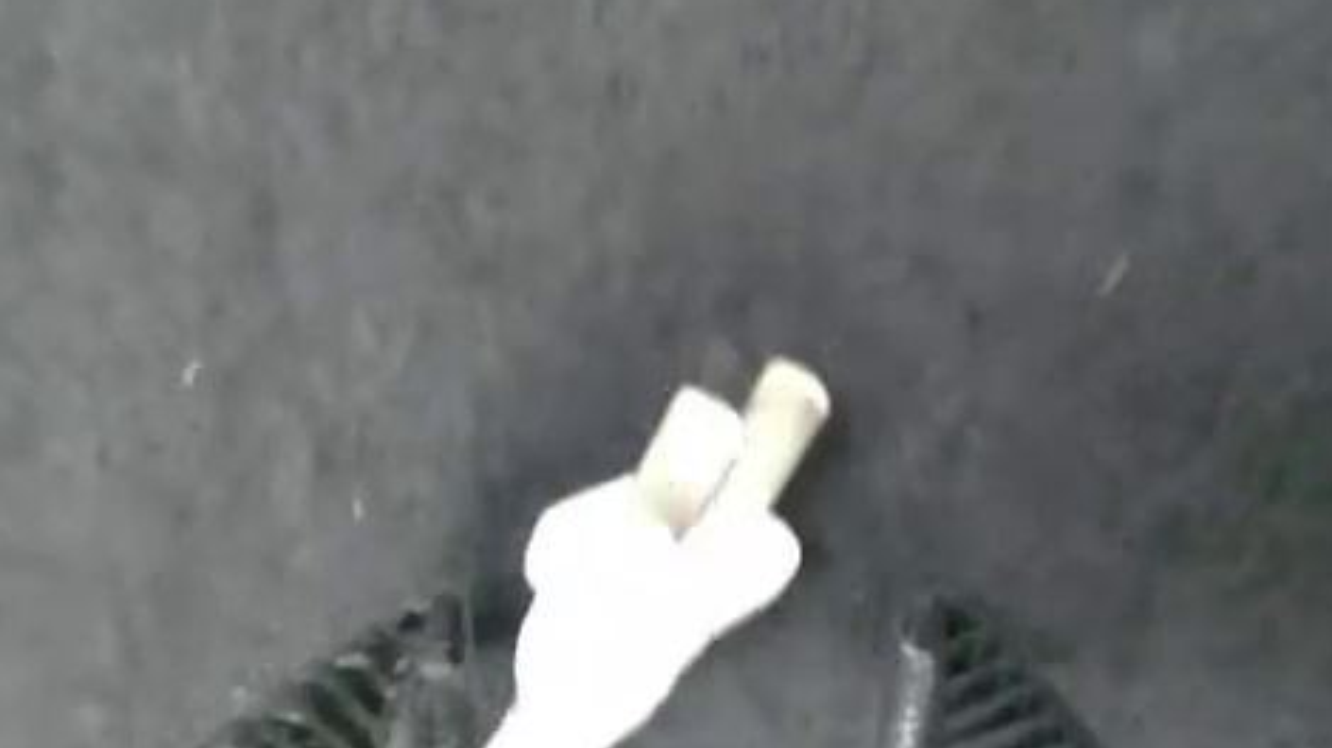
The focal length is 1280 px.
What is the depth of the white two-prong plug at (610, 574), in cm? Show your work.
True size ≈ 1.9 cm
Opposite edges: (547, 509), (693, 659)
Size in the image = sqrt((693 - 547)^2 + (659 - 509)^2) = 209 px
Distance from the camera = focal length * true size / size in the image = 1280 * 1.9 / 209 = 11.6 cm
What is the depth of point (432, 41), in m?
0.101
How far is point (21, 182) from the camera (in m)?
0.108
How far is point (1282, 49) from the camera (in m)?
0.099
